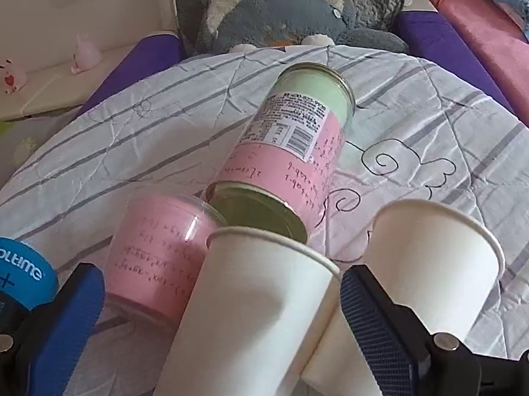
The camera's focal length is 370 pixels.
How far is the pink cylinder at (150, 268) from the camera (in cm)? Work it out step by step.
Physical size ≈ 7.0 cm
Opposite edges: (131, 313), (183, 195)
Apparent size = √((183 - 131)² + (313 - 195)²) = 129 px
Depth = focal length × physical size / apparent size = 370 × 7.0 / 129 = 20.1 cm
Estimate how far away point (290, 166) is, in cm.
19.8
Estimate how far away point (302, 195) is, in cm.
19.4
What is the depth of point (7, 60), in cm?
142.5
